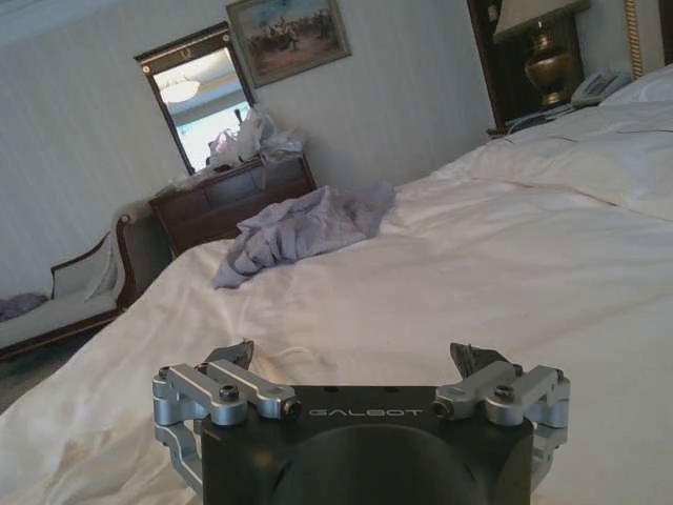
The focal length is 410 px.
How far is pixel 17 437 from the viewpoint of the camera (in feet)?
1.81

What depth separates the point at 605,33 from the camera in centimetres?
188.5

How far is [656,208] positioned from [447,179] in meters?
0.88

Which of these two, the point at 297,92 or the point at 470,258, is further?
the point at 297,92

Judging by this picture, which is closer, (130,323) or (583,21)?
(130,323)

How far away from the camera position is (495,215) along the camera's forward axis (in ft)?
2.41

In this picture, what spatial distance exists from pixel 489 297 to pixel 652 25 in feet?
6.06

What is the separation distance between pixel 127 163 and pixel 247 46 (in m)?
1.28

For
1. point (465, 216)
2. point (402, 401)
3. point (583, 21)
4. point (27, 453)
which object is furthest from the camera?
point (583, 21)

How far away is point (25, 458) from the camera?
504mm

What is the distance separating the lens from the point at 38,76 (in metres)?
2.99

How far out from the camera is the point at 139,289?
9.137 feet

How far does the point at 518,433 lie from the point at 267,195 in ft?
9.32

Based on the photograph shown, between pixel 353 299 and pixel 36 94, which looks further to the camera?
pixel 36 94

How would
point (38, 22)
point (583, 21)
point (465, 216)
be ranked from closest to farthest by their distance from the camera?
1. point (465, 216)
2. point (583, 21)
3. point (38, 22)

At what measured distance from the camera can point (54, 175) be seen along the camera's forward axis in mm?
3170

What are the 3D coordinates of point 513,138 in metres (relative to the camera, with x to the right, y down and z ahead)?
(0.564, -0.365, 1.268)

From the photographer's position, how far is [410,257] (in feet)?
2.34

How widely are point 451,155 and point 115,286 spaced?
2.67m

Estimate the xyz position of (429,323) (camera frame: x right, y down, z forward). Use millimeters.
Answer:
(117, 80, 492)

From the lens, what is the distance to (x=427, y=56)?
10.194ft

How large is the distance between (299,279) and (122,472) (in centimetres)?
47.1

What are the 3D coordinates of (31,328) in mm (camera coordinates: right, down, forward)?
(-2049, 495, 2784)
